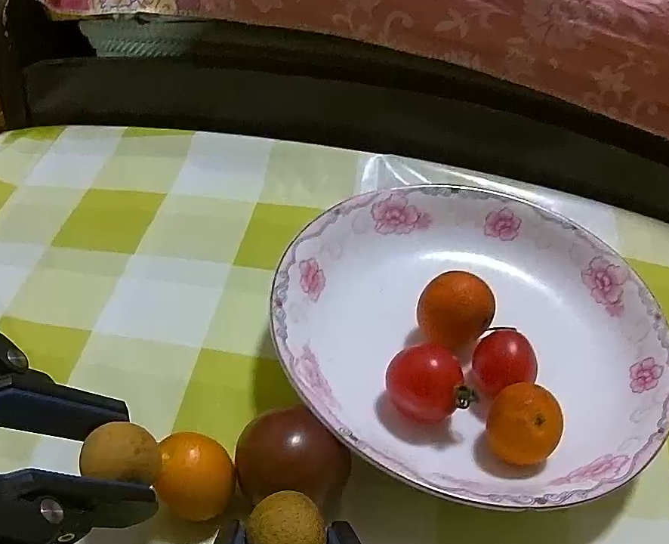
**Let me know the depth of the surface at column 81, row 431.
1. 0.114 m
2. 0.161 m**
2

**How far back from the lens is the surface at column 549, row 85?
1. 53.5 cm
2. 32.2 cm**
2

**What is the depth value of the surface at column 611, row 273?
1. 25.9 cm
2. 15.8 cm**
1

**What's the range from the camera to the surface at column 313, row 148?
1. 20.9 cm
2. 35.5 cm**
2

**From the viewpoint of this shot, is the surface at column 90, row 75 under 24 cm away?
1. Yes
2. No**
2

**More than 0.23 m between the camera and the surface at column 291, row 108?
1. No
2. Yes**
2

